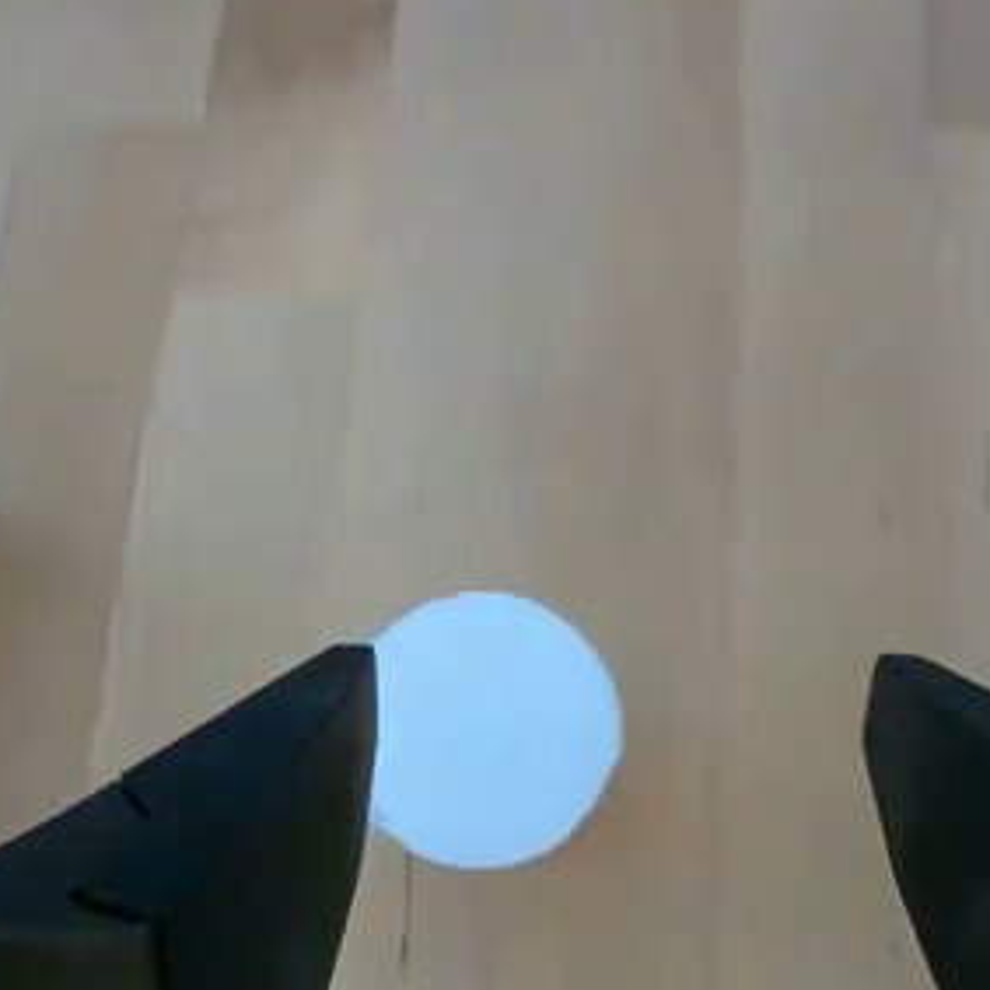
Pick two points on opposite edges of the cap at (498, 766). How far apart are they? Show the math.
Real size ~ 4.4 cm
Edge pixels: (498, 592), (498, 869)
Size in the image = 869 - 592 = 277 px
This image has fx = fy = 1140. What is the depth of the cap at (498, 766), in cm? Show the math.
Depth = focal length * real size / size in the image = 1140 * 4.4 / 277 = 18.1 cm
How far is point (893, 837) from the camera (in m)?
0.098
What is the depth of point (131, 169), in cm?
29.5
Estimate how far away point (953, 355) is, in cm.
27.3
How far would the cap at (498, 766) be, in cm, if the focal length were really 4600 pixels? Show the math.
Depth = focal length * real size / size in the image = 4600 * 4.4 / 277 = 73.1 cm
